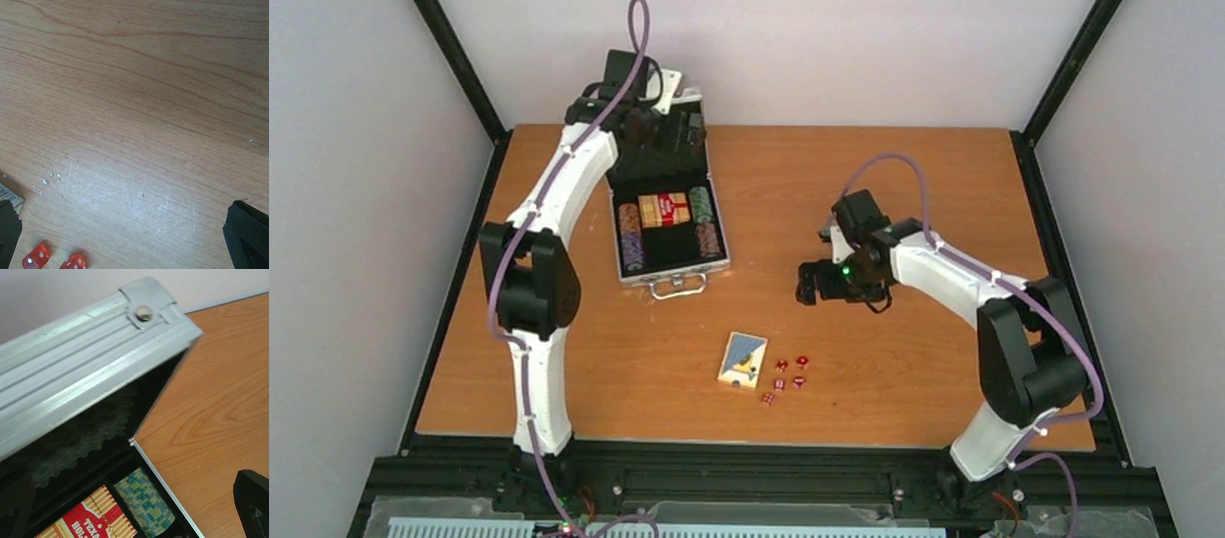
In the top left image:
left-right and up-down from the gripper axis to the dice at column 37, row 257: 70 millimetres left, 101 millimetres down
forward distance from the gripper tips along the approach axis to the dice at column 37, row 257: 48 millimetres
